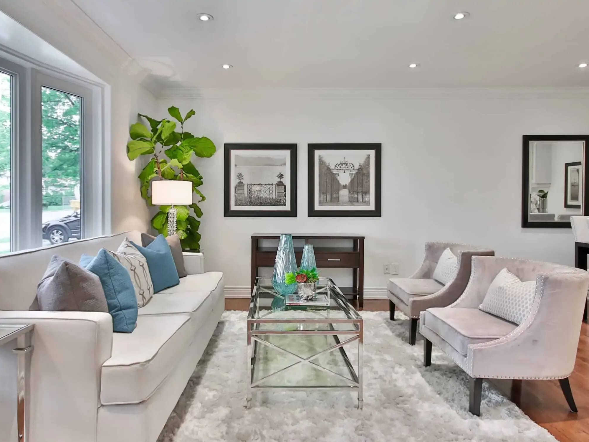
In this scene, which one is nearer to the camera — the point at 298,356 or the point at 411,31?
the point at 298,356

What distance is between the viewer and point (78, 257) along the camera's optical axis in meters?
2.41

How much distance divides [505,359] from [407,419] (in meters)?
0.58

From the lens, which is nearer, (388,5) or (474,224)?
(388,5)

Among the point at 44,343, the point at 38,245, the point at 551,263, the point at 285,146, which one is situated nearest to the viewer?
the point at 44,343

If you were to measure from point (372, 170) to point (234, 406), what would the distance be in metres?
3.27

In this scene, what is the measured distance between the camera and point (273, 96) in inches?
184

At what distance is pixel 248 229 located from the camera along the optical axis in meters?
4.73

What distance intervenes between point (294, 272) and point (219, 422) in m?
1.04

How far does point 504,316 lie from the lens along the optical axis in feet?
7.62

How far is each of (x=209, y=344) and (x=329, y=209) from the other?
7.40ft

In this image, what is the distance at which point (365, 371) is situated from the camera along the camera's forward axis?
259cm

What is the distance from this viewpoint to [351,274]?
186 inches

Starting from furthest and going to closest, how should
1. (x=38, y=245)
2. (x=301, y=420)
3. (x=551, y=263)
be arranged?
1. (x=38, y=245)
2. (x=551, y=263)
3. (x=301, y=420)

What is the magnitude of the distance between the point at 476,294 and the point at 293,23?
2277 mm

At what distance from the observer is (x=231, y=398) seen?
7.23 ft

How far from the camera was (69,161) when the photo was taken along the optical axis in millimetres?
3296

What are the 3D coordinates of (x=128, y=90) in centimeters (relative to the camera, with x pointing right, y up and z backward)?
(-162, 127, -386)

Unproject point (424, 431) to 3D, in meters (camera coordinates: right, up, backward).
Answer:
(0.61, -1.00, -1.91)

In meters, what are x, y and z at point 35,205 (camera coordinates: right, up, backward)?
(-1.89, 0.12, -2.89)

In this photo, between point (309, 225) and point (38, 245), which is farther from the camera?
point (309, 225)

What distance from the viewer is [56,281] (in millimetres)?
1730

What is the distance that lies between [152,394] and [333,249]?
3.15 m
